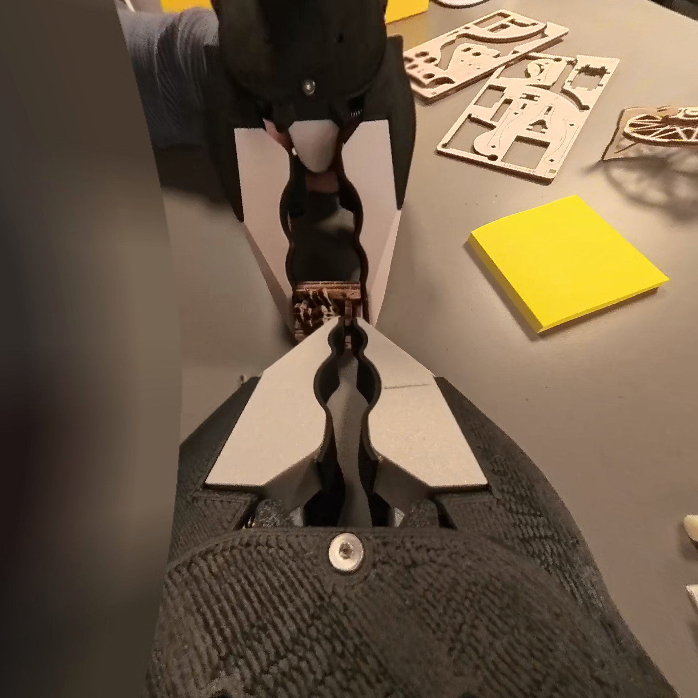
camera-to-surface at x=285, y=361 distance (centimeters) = 10.4
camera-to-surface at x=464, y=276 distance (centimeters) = 18.5
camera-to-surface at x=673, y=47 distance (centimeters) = 26.2
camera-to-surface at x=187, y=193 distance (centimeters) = 24.9
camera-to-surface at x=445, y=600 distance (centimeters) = 4.5
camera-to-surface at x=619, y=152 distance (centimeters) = 21.1
